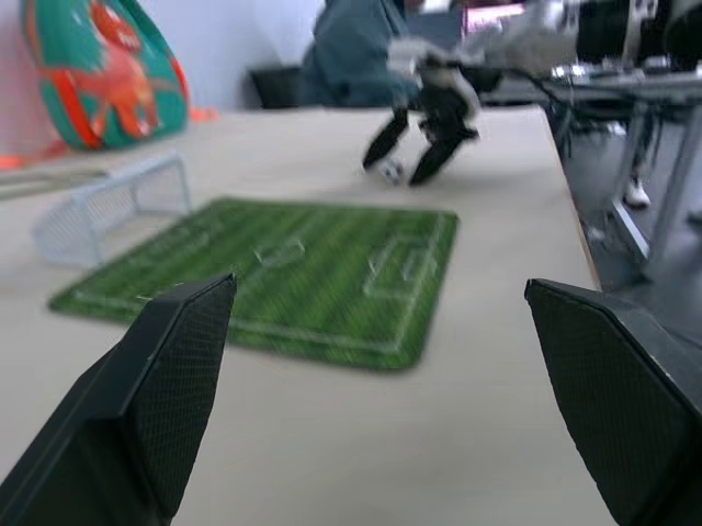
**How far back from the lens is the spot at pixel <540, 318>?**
About 9 cm

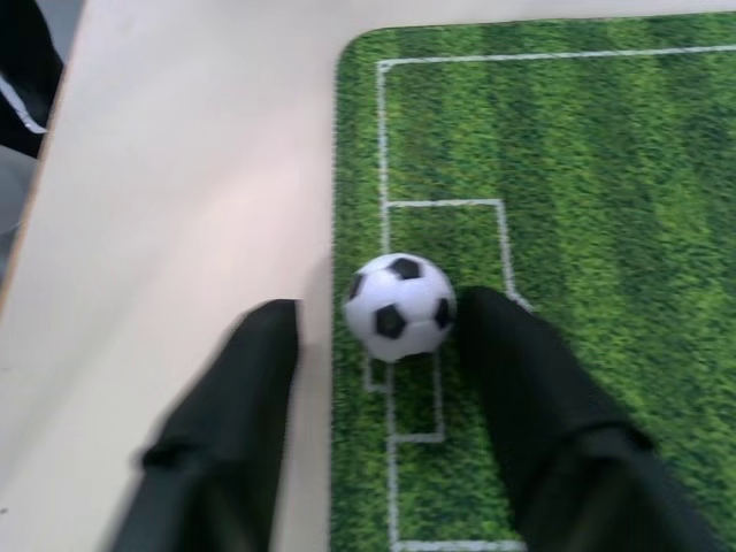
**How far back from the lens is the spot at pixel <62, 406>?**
About 10 cm

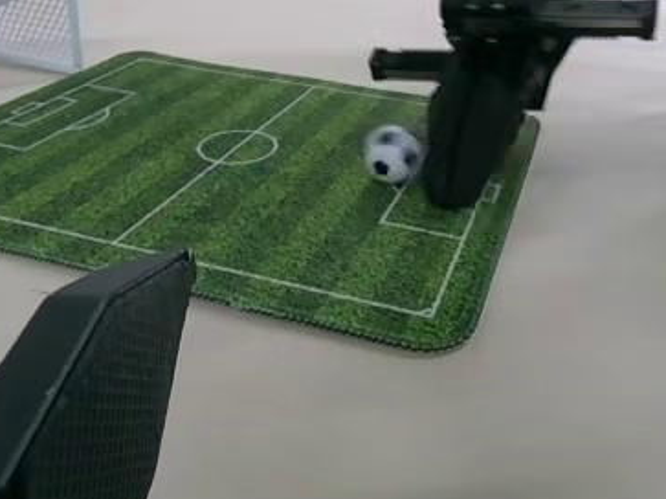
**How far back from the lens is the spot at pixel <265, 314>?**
About 21 cm

